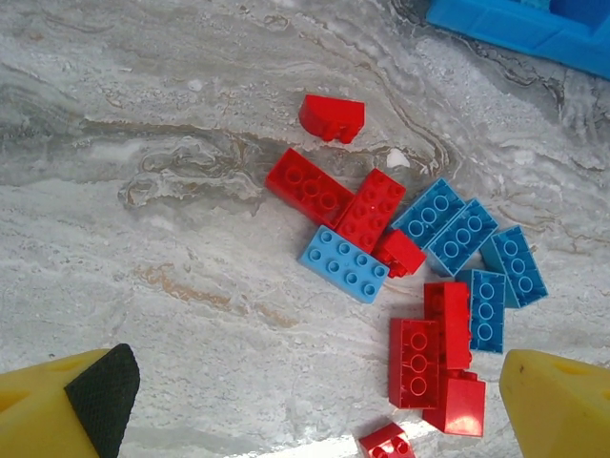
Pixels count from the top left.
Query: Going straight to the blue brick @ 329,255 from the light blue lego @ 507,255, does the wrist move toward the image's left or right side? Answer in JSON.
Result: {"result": "left"}
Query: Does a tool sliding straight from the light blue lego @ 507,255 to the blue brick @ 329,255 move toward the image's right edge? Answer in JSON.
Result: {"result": "no"}
